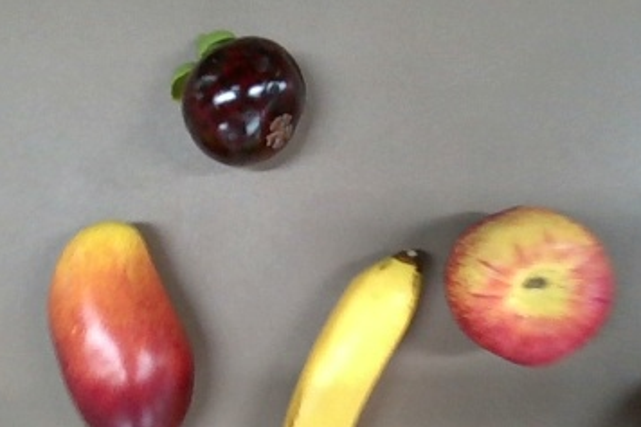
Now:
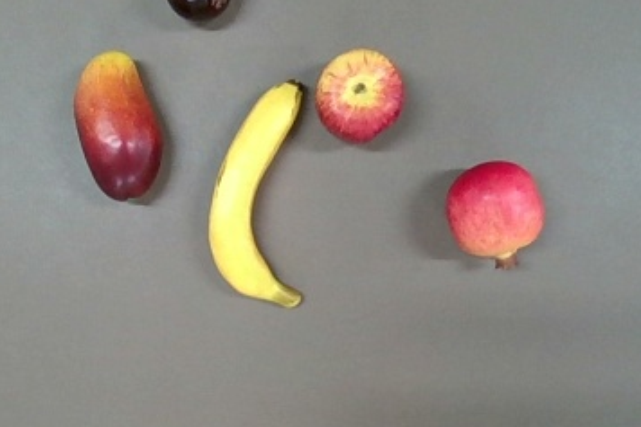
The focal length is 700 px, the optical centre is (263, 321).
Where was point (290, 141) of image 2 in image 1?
[403, 345]
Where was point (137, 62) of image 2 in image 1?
[147, 228]
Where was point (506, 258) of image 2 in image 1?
out of view
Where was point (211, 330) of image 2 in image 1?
out of view
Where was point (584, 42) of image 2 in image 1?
out of view
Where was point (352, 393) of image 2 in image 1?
out of view
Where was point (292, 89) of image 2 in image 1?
[407, 270]
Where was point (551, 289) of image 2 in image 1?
out of view
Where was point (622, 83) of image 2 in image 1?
out of view
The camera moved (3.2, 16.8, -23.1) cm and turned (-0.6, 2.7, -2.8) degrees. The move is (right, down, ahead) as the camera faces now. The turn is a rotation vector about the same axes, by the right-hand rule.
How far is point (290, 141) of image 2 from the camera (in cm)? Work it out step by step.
Same point in image 1: (403, 345)
Lens distortion: small
Without the rotation = (403, 345) rotated by (0.6, -2.7, 2.8) degrees = (368, 343)
Shift in y = 343 − 141 = 202 px
Pixels from centre = 343 − 321 = 22 px
Depth = (focal length × move down − pixels from centre × move ahead) / shift = (700 × 16.8 − 22 × (-23.1)) / 202 = (11760 − (-508.2)) / 202 = 12268.2 / 202 = 60.7 cm
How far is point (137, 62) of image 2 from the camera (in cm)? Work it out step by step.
Same point in image 1: (147, 228)
Lens distortion: small
Without the rotation = (147, 228) rotated by (0.6, -2.7, 2.8) degrees = (118, 213)
Shift in y = 213 − 62 = 151 px
Pixels from centre = 213 − 321 = -108 px
Depth = (focal length × move down − pixels from centre × move ahead) / shift = (700 × 16.8 − (-108) × (-23.1)) / 151 = (11760 − 2494.8) / 151 = 9265.2 / 151 = 61.4 cm
